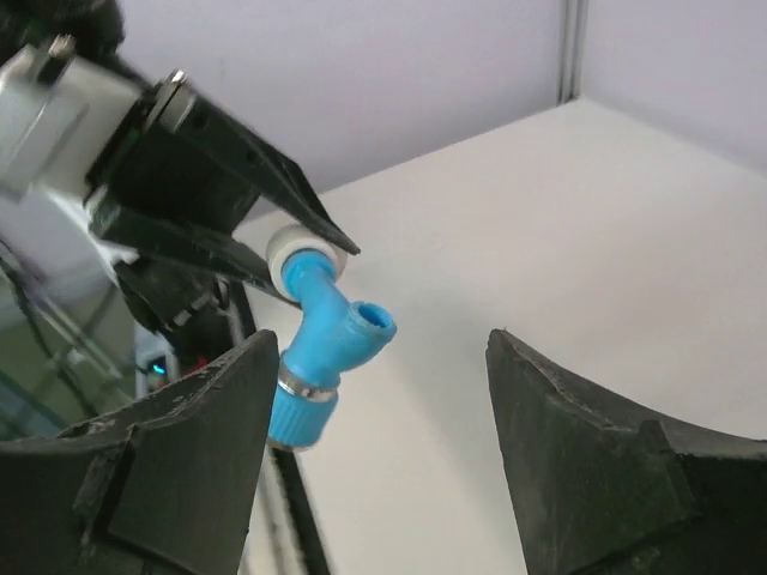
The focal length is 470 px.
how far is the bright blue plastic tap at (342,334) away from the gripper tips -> Close to 3.6 centimeters.
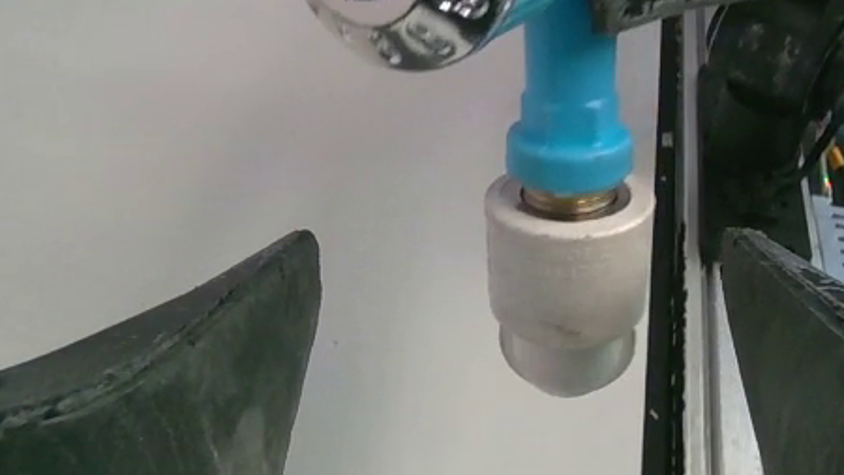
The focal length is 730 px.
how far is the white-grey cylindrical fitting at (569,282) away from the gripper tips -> Close to 1.2 centimeters.
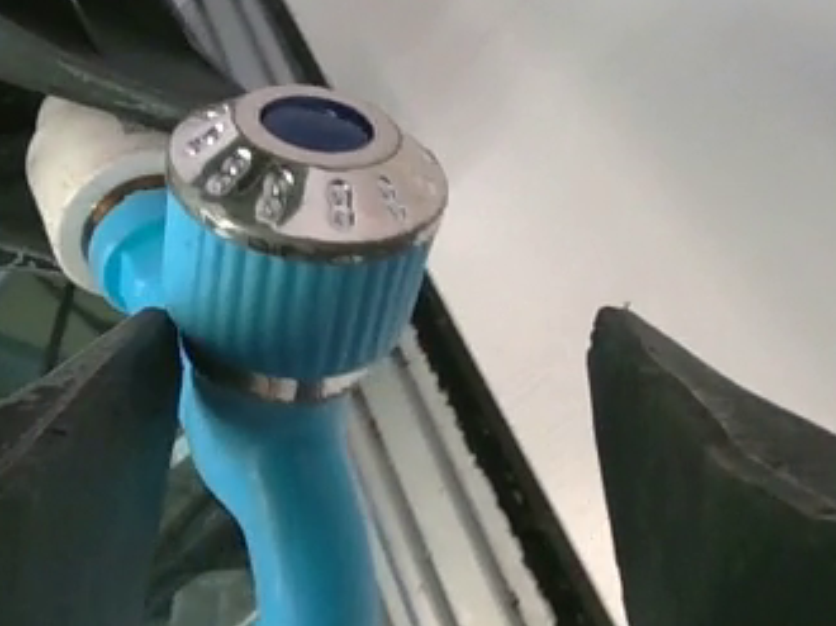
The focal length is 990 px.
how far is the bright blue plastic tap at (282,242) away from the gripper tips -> Close to 2.8 centimeters.
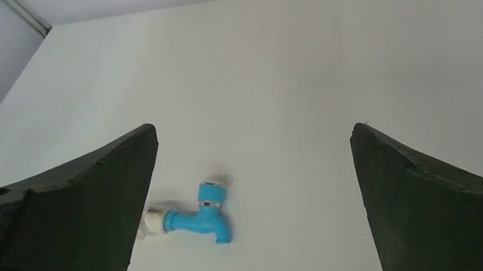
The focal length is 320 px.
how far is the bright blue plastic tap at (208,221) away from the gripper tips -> Close to 33.6 centimeters.
